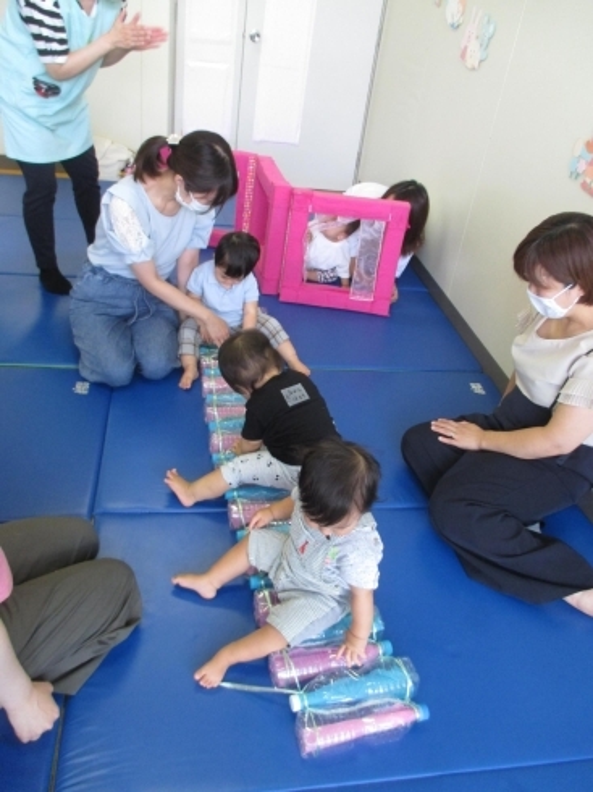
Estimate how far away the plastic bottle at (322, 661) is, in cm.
150.2
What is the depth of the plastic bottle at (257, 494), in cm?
193.0
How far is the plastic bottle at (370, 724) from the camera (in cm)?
141.4
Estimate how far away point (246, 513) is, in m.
1.84
